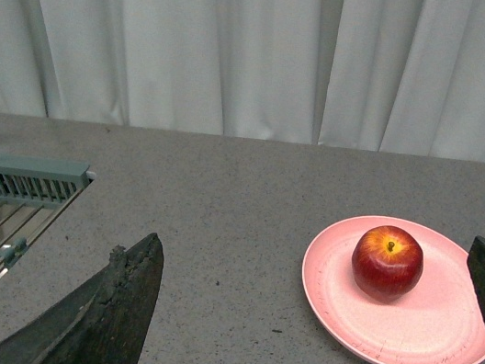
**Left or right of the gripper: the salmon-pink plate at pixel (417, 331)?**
Right.

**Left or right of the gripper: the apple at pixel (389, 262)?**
Right.

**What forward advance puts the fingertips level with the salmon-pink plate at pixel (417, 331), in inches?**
~7.2in.

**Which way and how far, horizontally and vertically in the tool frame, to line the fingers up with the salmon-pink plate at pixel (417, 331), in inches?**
5.6in right, then 10.9in down.

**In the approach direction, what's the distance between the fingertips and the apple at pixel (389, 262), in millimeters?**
~218mm.

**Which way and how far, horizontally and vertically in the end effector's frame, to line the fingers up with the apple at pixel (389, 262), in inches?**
4.3in right, then 8.1in down.

